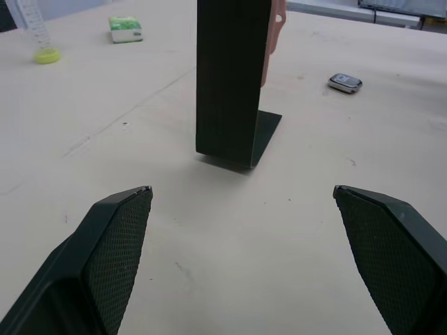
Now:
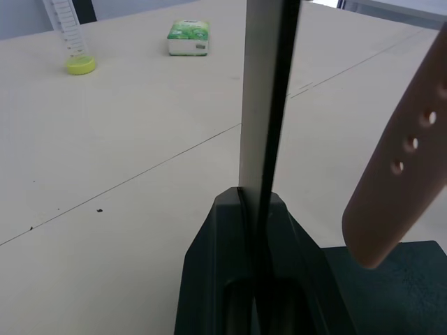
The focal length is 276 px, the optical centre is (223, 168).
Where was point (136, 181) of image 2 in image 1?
[139, 108]
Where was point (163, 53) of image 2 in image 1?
[109, 42]
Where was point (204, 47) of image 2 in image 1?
[140, 34]
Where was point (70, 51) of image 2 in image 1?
[37, 45]
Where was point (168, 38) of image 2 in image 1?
[111, 29]
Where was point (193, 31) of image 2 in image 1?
[128, 23]
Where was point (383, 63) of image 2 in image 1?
hidden
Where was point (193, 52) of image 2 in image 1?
[132, 39]
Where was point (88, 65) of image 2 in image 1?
[53, 55]
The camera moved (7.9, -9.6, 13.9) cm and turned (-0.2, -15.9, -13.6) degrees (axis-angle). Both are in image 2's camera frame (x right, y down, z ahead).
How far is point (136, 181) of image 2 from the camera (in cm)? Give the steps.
Match in image 1: (139, 108)
Lens distortion: small
Corrected for the turn = (139, 108) rotated by (0.2, 15.9, 13.6) degrees = (233, 101)
Disparity in x = 233 - 136 = 97 px
Pixels from centre = 233 - 223 = 10 px
Depth = (focal length · move right - pixels from centre · move ahead) / disparity = (276 · 7.9 - 10 · 13.9) / 97 = (2180.4 - 139) / 97 = 2041.4 / 97 = 21.0 cm
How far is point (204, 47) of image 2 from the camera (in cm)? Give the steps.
Match in image 1: (140, 34)
Lens distortion: small
Corrected for the turn = (140, 34) rotated by (0.2, 15.9, 13.6) degrees = (251, 30)
Disparity in x = 251 - 204 = 47 px
Pixels from centre = 251 - 223 = 28 px
Depth = (focal length · move right - pixels from centre · move ahead) / disparity = (276 · 7.9 - 28 · 13.9) / 47 = (2180.4 - 389.2) / 47 = 1791.2 / 47 = 38.1 cm
